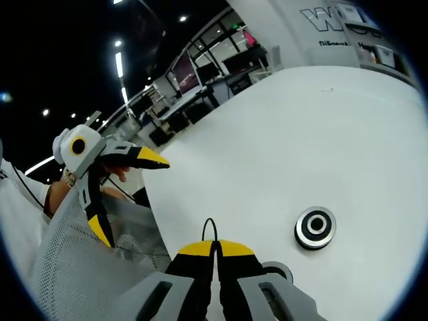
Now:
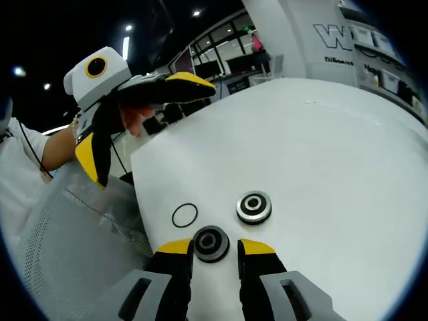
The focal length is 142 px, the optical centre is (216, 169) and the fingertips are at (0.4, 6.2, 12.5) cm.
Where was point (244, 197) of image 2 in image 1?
[304, 217]
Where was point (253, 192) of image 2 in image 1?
[313, 209]
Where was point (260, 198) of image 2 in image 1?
[324, 218]
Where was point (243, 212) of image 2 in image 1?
[305, 236]
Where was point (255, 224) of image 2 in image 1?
[318, 248]
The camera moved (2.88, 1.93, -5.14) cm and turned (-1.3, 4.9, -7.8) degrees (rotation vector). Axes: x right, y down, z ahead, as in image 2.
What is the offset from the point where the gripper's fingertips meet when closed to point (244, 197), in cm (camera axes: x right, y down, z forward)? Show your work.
In image 1: (304, 217)
Lens distortion: too large to triangulate
Estimated depth ≈ 16.8 cm
Right of the camera ≈ 3.5 cm
Down from the camera ≈ 3.4 cm
From the fingertips = (right, down, depth) - fingertips = (3.5, 3.4, 16.8) - (0.4, 6.2, 12.5) = (3.1, -2.8, 4.3) cm
Would the fingertips close on that exact spot? no
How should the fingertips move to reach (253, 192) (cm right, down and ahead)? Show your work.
In image 1: (313, 209)
Lens distortion: too large to triangulate
Estimated depth ≈ 16.9 cm
Right of the camera ≈ 4.6 cm
Down from the camera ≈ 2.9 cm
From the fingertips = (right, down, depth) - fingertips = (4.6, 2.9, 16.9) - (0.4, 6.2, 12.5) = (4.2, -3.3, 4.4) cm
Would the fingertips close on that exact spot? no
